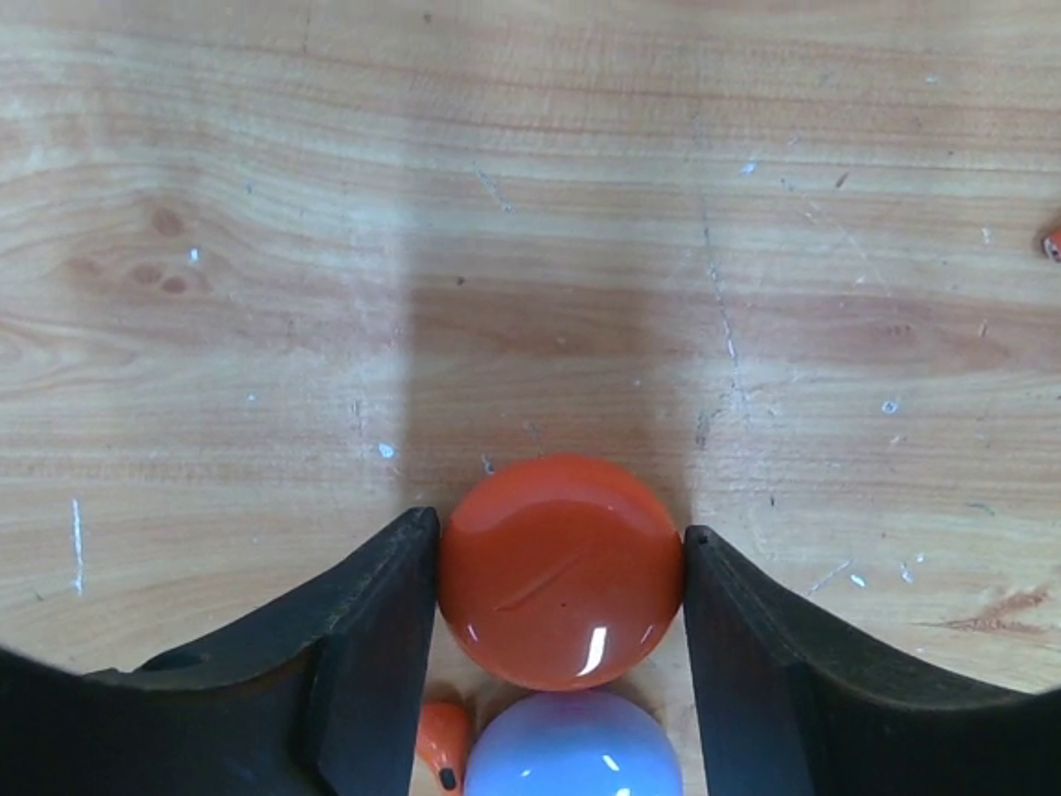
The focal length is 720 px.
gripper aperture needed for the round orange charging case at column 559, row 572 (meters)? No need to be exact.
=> 0.05 m
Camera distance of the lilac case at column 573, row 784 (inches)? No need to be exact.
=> 6 in
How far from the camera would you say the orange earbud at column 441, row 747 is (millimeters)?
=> 159 mm
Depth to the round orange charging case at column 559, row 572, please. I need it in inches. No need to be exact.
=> 5 in
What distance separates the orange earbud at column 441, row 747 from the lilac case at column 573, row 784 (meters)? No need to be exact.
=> 0.03 m
